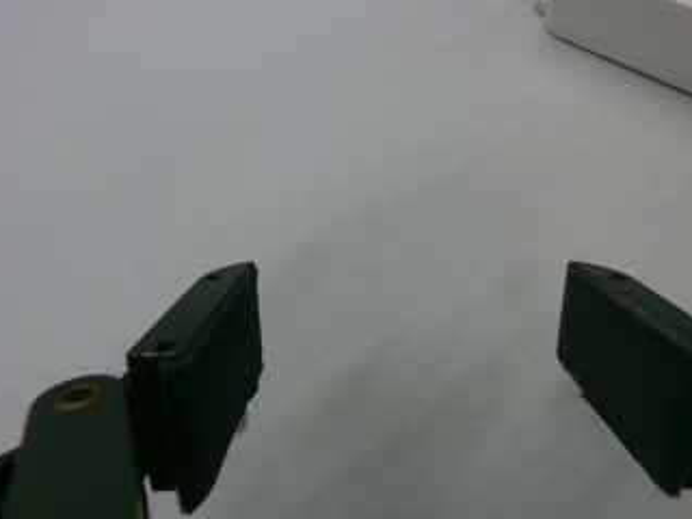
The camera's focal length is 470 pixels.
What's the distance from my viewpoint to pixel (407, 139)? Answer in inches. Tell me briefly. The camera sees pixel (407, 139) at a depth of 6.7 inches.
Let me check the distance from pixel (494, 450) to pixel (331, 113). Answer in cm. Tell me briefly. Pixel (331, 113) lies at a distance from pixel (494, 450) of about 13.5 centimeters.
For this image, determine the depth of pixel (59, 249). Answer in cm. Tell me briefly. The distance from the camera to pixel (59, 249) is 17.9 centimeters.
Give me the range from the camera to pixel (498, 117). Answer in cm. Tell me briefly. The camera is separated from pixel (498, 117) by 16.7 centimeters.
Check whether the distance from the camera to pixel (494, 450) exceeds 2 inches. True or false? True.
